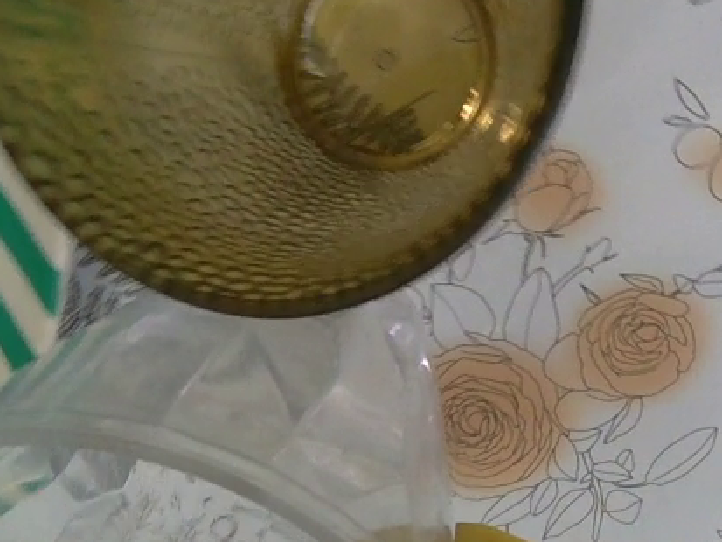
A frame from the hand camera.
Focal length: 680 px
Q: distance between the point at column 467, row 39 and the point at column 495, row 264?
[a] 9 cm
[b] 5 cm
[c] 17 cm
Answer: b
Estimate the distance from the camera to the point at column 495, row 264.
[a] 23 cm
[b] 16 cm
Answer: b
Estimate the distance from the camera to the point at column 25, row 207.
[a] 24 cm
[b] 10 cm
[c] 16 cm
[d] 6 cm
Answer: c
Estimate how far from the lens the point at column 467, row 39 is.
[a] 15 cm
[b] 25 cm
[c] 44 cm
Answer: a
How far from the camera would you say the point at column 631, row 263 is?
[a] 15 cm
[b] 26 cm
Answer: a
How far into the scene is the point at column 48, row 319, counting from the camera?
[a] 10 cm
[b] 38 cm
[c] 16 cm
[d] 25 cm
Answer: c
How far do you reckon the point at column 701, row 156 is from the point at column 25, row 207?
[a] 32 cm
[b] 145 cm
[c] 15 cm
[d] 68 cm
Answer: c
